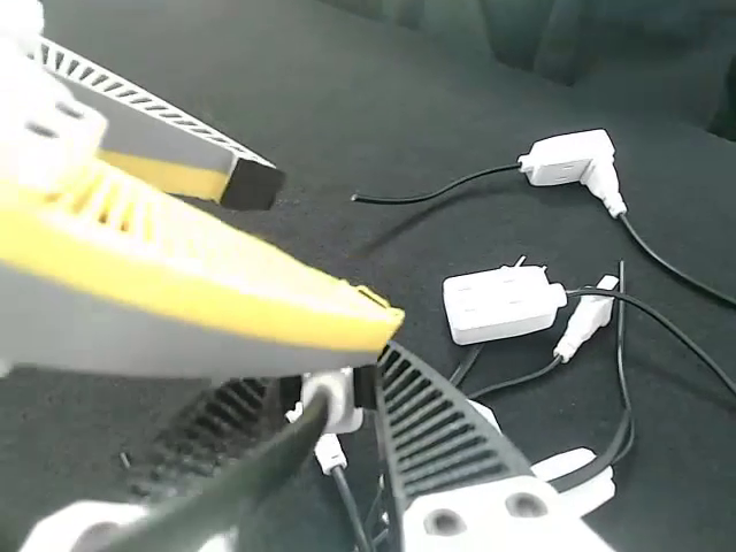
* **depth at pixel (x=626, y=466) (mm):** 223
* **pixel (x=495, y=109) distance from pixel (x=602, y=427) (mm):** 266
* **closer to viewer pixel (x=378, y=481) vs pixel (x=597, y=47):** pixel (x=378, y=481)
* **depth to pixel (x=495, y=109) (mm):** 414
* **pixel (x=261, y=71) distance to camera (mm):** 440
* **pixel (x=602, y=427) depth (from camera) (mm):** 235
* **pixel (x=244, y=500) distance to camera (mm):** 80
